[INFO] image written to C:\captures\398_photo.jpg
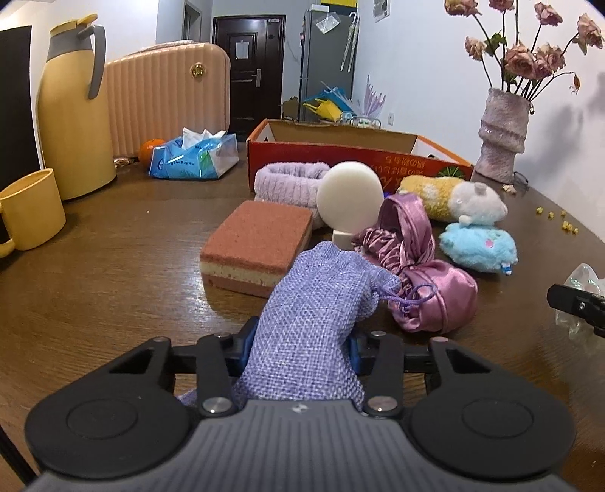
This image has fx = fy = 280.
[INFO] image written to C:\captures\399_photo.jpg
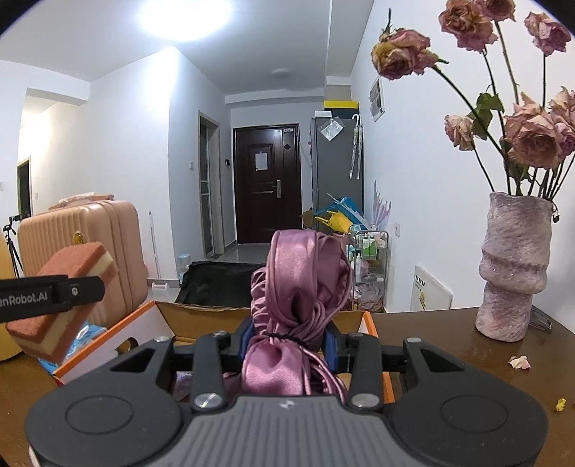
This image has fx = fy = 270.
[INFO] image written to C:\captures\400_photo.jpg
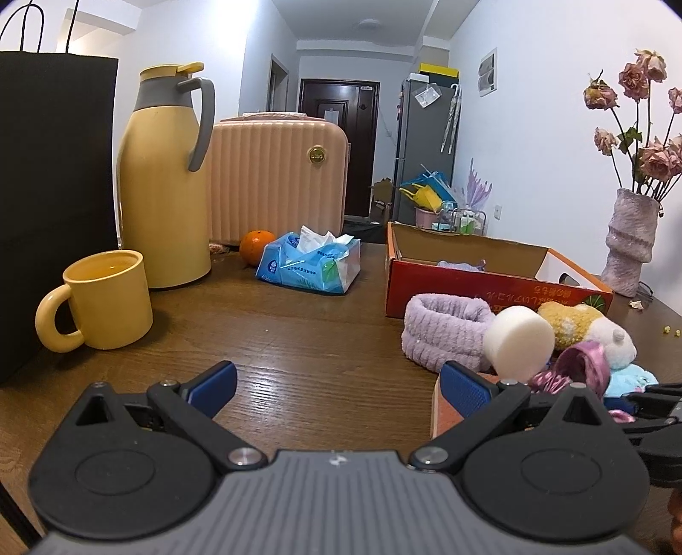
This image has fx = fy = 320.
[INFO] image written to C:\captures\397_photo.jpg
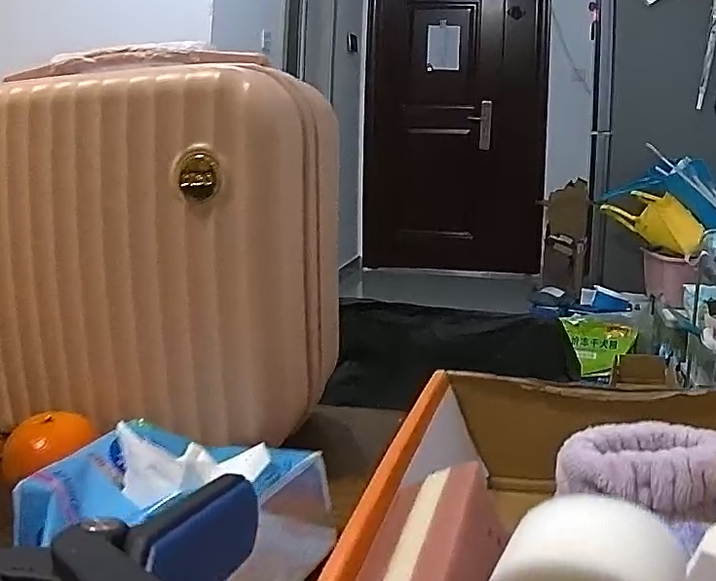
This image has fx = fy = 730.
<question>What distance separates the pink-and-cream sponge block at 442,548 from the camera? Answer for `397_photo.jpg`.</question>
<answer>approx. 22.1cm</answer>
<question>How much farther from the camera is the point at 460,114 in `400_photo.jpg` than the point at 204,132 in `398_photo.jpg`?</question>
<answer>218.8cm</answer>
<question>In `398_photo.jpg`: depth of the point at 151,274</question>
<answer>approx. 22.5cm</answer>
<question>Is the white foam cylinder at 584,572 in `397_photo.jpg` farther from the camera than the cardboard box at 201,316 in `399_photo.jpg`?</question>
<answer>no</answer>
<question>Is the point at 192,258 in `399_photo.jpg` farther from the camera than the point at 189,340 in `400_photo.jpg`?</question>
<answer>yes</answer>
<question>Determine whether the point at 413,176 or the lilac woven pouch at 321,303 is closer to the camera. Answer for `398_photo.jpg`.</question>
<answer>the lilac woven pouch at 321,303</answer>
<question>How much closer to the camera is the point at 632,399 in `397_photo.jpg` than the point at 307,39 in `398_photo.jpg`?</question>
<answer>201.3cm</answer>
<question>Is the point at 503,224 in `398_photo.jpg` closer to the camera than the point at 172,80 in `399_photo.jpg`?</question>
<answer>yes</answer>
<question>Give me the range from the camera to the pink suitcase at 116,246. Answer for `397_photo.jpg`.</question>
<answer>approx. 40.5cm</answer>
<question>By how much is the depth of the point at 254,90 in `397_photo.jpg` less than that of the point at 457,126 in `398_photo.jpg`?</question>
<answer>69.1cm</answer>
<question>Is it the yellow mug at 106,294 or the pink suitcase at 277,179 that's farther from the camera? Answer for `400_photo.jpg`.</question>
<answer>the pink suitcase</answer>
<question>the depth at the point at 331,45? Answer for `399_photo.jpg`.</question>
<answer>approx. 219.0cm</answer>
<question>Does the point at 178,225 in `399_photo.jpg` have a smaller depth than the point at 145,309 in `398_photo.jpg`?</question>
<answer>no</answer>
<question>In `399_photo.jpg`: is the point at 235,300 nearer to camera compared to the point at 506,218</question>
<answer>no</answer>
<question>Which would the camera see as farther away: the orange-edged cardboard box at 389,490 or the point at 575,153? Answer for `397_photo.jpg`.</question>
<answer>the point at 575,153</answer>
